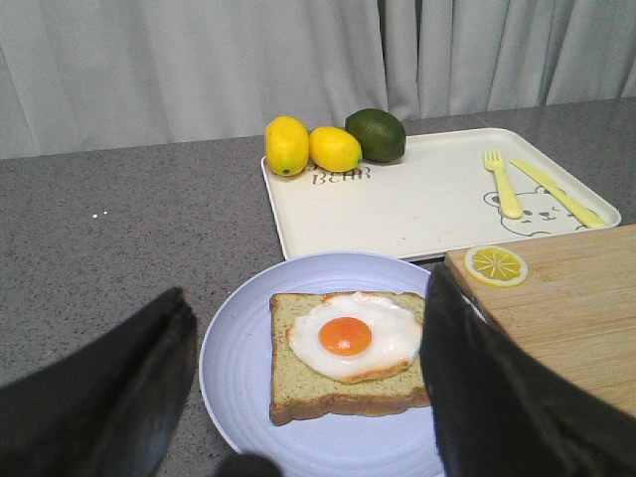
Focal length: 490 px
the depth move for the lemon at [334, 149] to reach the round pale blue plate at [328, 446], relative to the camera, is closer
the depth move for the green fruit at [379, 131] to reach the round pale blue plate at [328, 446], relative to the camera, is closer
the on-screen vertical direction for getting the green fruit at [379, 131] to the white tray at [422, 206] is down
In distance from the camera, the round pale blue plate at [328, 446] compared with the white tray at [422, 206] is closer.
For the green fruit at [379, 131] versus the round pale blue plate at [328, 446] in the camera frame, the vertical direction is up.
